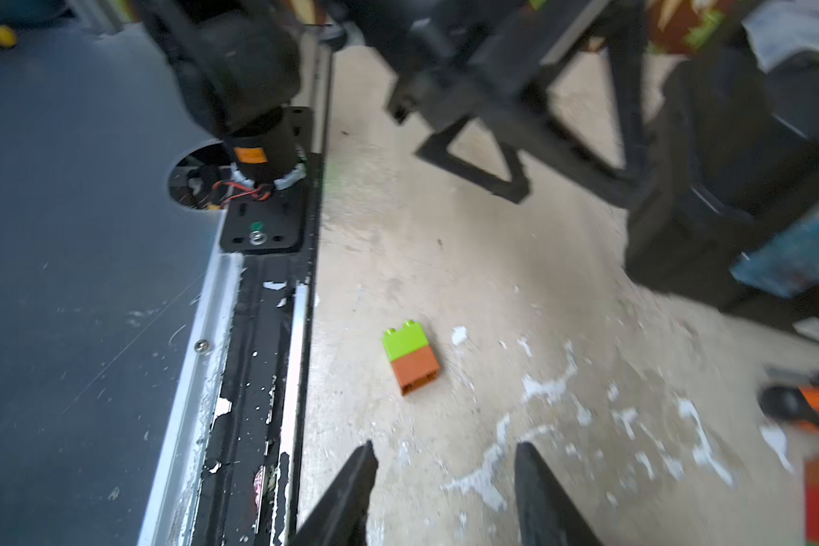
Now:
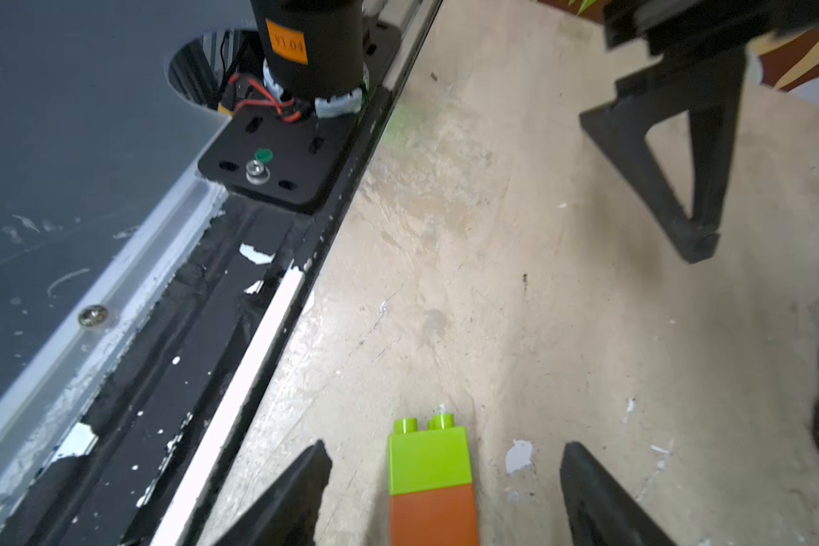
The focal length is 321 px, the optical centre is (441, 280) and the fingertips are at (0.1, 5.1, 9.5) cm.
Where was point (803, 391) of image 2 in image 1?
[617, 247]
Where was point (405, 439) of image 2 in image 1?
[390, 336]
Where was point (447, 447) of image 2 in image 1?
[412, 332]
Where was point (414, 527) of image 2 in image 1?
[407, 371]
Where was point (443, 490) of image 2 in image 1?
[417, 351]
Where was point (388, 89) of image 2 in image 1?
[317, 153]
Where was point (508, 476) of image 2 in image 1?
[455, 346]
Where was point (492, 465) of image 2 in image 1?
[445, 343]
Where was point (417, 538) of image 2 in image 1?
[410, 376]
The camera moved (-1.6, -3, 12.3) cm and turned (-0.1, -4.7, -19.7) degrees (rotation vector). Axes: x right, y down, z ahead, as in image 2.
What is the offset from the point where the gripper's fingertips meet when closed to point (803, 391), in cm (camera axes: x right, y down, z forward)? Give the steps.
In image 1: (617, 247)
Lens distortion: small
With the camera's turn undone = (617, 247) rotated by (0.1, 4.7, 19.7) degrees = (653, 314)
Disparity in x = 653 - 803 = -150 px
Pixels from centre = 653 - 441 = 212 px
Depth = (focal length * move right - pixels from centre * move ahead) / disparity = (321 * (-1.6) - 212 * 12.3) / (-150) = (-513.6 - 2607.6) / (-150) = -3121.2 / (-150) = 20.8 cm
Right of the camera ~ 23.6 cm
Down from the camera ~ 6.7 cm
From the fingertips = (right, down, depth) - fingertips = (23.6, 6.7, 20.8) - (0.1, 5.1, 9.5) = (23.5, 1.6, 11.3) cm
Is that point where the fingertips would close? no
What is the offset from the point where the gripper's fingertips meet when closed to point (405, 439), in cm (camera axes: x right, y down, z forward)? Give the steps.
In image 1: (390, 336)
Lens distortion: small
With the camera's turn undone = (390, 336) rotated by (0.1, 4.7, 19.7) degrees = (401, 319)
Disparity in y = 319 - 439 = -120 px
Pixels from centre = 319 - 280 = 39 px
Depth = (focal length * move down - pixels from centre * move ahead) / disparity = (321 * (-3) - 39 * 12.3) / (-120) = (-963 - 479.7) / (-120) = -1442.7 / (-120) = 12.0 cm
Right of the camera ~ -1.3 cm
Down from the camera ~ 5.6 cm
From the fingertips = (right, down, depth) - fingertips = (-1.3, 5.6, 12.0) - (0.1, 5.1, 9.5) = (-1.4, 0.5, 2.5) cm
Is that point where the fingertips would close? no
